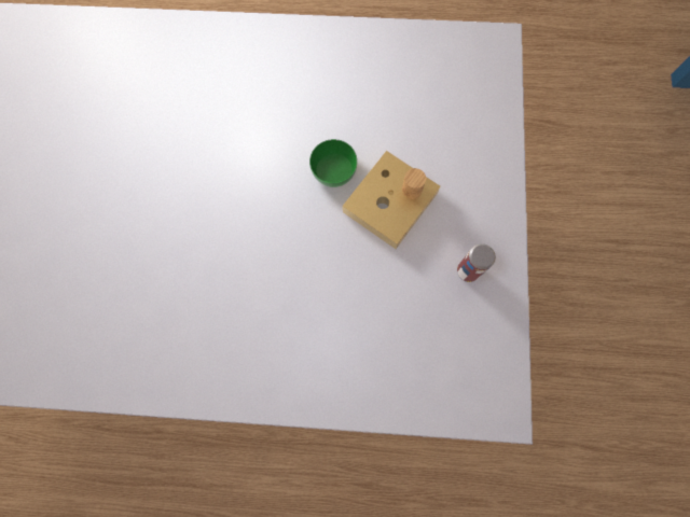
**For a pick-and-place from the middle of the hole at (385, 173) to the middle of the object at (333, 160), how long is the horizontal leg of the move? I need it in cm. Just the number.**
12

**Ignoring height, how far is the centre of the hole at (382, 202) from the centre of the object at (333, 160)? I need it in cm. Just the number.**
15

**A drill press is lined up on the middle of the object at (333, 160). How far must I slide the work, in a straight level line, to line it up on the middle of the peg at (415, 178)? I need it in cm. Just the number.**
19

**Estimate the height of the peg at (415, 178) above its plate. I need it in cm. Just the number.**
6

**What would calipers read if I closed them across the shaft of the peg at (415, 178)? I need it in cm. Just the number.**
5

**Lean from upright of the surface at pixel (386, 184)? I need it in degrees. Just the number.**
89

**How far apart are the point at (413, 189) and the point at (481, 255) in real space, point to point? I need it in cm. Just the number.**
21

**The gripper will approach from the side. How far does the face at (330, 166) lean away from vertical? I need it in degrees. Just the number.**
90

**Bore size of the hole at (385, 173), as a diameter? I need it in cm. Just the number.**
2

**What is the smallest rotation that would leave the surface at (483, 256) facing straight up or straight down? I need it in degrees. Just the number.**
0

